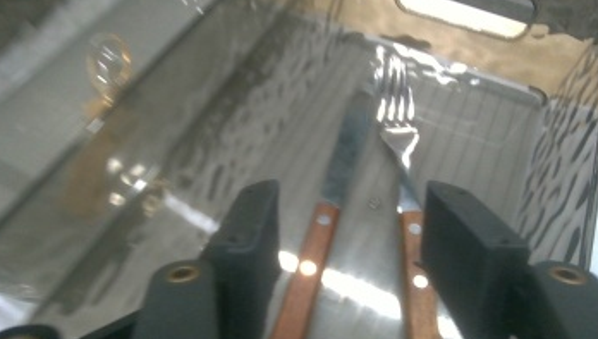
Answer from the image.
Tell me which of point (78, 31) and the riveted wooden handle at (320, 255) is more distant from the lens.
point (78, 31)
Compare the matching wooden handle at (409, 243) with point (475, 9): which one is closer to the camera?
matching wooden handle at (409, 243)
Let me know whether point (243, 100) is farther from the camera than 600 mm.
no
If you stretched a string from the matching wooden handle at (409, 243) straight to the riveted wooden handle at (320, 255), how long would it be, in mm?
47
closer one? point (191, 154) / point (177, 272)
point (177, 272)
